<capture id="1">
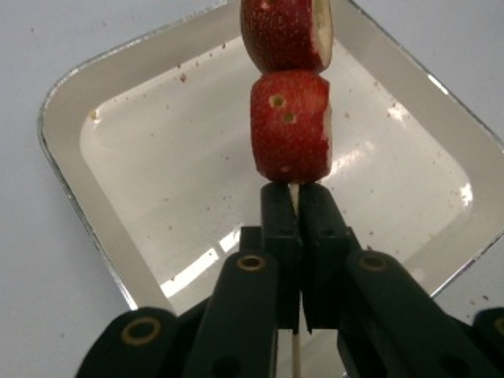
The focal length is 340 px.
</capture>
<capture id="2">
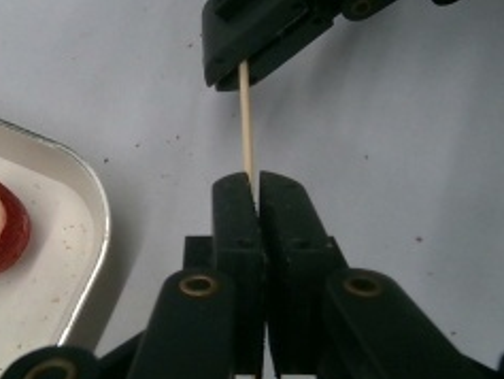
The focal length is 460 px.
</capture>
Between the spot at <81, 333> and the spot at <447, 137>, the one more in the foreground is the spot at <81, 333>.
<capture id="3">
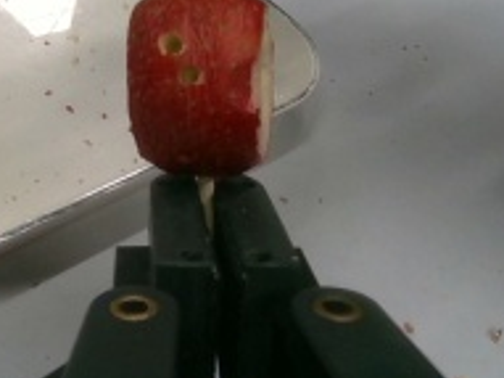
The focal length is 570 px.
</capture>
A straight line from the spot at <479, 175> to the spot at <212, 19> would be 15.7 centimeters long.
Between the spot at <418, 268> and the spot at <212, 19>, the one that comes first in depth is the spot at <212, 19>.
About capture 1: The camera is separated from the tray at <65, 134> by 13.8 centimeters.
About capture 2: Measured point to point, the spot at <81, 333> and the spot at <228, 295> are 9.3 centimeters apart.
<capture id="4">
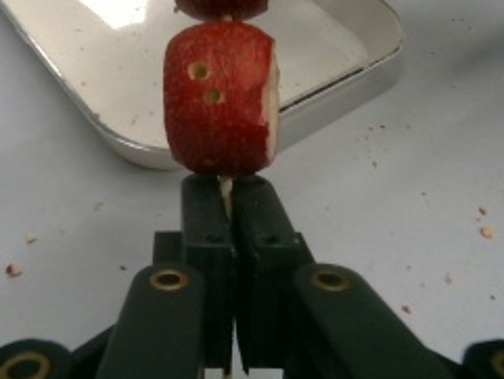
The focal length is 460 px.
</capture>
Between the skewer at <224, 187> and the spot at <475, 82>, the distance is 18.7 centimeters.
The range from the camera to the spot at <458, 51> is 24.5 centimeters.
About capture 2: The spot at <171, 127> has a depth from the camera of 16.3 centimeters.
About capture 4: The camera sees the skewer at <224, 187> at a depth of 8.7 centimeters.
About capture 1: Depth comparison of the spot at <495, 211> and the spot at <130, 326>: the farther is the spot at <495, 211>.
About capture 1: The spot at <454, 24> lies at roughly 18.9 centimeters from the camera.
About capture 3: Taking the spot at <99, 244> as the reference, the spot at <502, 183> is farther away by 6.4 centimeters.
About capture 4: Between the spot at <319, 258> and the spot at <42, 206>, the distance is 8.9 centimeters.
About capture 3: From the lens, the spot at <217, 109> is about 7.4 centimeters away.
